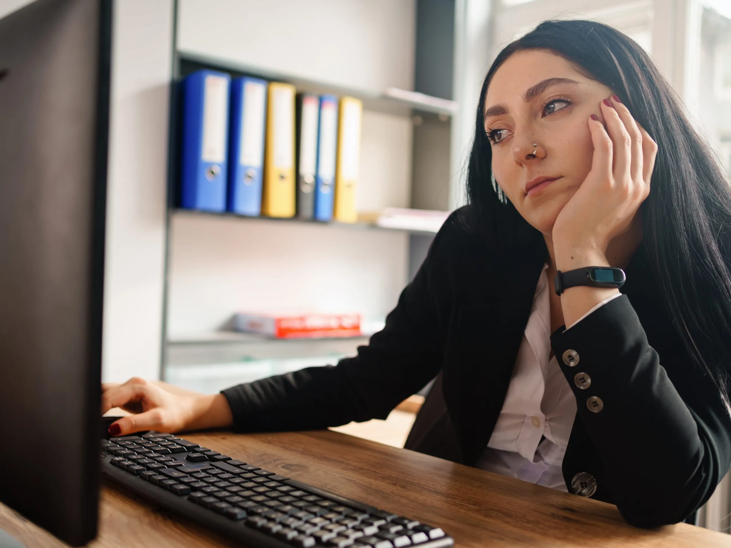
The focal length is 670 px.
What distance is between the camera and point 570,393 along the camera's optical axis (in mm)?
1061

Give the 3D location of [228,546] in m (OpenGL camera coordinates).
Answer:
(-0.12, -0.23, -0.58)

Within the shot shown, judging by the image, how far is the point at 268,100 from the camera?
211 centimetres

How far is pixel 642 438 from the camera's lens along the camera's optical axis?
0.76m

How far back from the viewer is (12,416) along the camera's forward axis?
489 mm

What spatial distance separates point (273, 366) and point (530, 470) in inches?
53.9

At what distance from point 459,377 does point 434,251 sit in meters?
0.27

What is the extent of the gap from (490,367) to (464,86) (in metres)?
1.91

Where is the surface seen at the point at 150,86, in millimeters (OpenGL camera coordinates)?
(-644, 561, -2007)

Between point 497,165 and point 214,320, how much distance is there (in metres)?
1.48

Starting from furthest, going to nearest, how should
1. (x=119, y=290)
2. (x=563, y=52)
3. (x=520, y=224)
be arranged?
1. (x=119, y=290)
2. (x=520, y=224)
3. (x=563, y=52)

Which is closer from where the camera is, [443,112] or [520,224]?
[520,224]

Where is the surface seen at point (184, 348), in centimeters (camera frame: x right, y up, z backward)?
(-57, -23, -210)

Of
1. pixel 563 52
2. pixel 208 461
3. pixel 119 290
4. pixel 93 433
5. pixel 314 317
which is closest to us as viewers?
pixel 93 433

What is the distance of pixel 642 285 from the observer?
996 mm

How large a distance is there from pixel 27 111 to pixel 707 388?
816 millimetres

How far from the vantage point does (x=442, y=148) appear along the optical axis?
9.05 ft

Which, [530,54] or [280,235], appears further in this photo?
[280,235]

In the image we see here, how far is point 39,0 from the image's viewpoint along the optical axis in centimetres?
48

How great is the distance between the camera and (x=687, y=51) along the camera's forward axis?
7.17ft

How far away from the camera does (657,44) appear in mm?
2247

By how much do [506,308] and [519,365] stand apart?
10 cm
